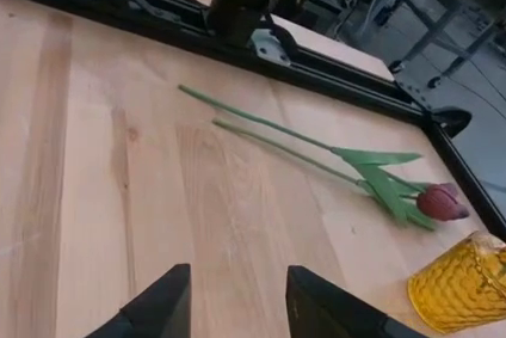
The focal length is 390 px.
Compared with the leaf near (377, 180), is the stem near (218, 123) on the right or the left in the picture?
left
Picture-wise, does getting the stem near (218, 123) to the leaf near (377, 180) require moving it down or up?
down
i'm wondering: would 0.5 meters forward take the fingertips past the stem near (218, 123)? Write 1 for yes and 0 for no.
1
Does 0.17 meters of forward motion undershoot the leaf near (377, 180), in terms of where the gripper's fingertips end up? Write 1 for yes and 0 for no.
1
